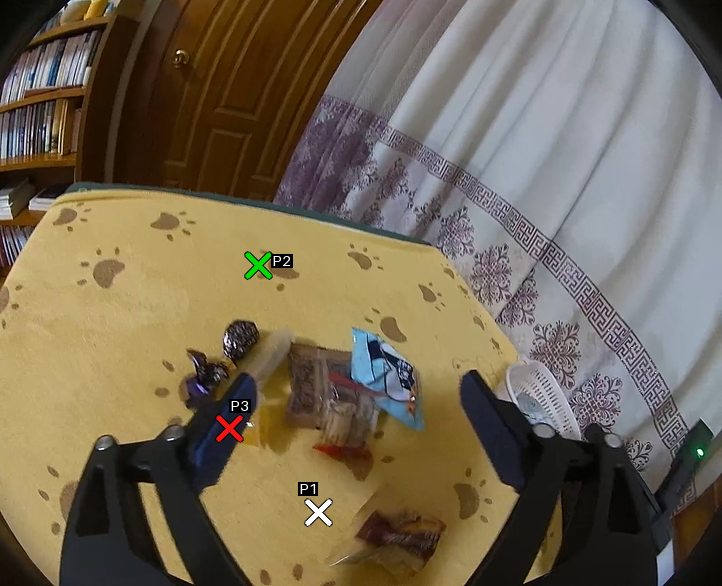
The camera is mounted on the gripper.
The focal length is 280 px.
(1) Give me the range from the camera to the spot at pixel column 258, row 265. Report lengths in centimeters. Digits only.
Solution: 33.2
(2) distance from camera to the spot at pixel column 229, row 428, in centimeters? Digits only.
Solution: 7.6
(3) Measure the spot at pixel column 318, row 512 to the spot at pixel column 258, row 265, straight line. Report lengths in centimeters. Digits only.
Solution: 28.1
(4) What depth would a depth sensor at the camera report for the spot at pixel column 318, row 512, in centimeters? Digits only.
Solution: 16.9
